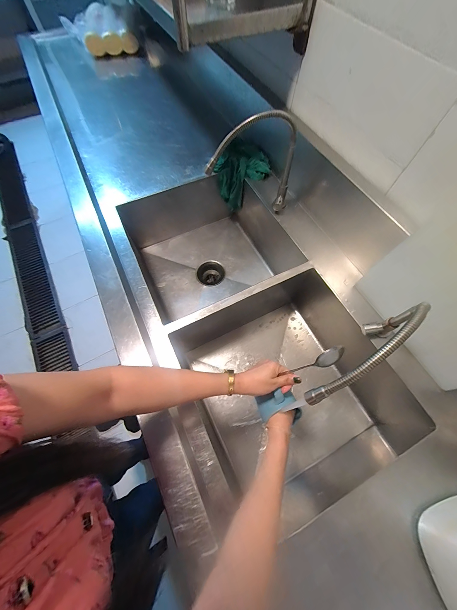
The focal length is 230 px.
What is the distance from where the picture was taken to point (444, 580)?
0.364 meters

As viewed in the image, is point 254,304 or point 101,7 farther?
point 101,7

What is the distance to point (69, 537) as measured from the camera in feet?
0.713

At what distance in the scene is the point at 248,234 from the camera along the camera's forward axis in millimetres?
977

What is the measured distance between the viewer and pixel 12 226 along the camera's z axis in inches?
63.92

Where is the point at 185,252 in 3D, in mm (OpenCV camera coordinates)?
(-172, -211, 924)

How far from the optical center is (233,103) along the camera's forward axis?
78.0cm

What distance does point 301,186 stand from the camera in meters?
0.718

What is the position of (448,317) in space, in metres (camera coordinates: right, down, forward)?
(0.443, 0.024, 0.465)

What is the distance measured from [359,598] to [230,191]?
3.403ft

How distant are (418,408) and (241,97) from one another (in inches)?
41.67

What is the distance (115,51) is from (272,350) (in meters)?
1.500

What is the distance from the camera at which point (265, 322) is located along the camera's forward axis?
809 millimetres

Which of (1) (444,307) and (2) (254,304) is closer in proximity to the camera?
(1) (444,307)

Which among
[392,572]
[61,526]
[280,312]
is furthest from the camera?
[280,312]

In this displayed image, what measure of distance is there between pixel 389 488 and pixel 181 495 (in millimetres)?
398

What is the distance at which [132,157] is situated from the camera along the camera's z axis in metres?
0.865

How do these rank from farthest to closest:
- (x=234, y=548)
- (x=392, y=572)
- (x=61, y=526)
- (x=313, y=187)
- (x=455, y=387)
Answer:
1. (x=313, y=187)
2. (x=455, y=387)
3. (x=392, y=572)
4. (x=234, y=548)
5. (x=61, y=526)

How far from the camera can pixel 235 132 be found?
1.683 ft

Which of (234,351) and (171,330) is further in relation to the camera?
(234,351)

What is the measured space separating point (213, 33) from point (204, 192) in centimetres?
38.9

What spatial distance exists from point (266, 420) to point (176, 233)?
29.92 inches

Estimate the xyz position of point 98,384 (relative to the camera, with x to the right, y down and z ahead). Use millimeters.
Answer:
(-168, 102, 296)
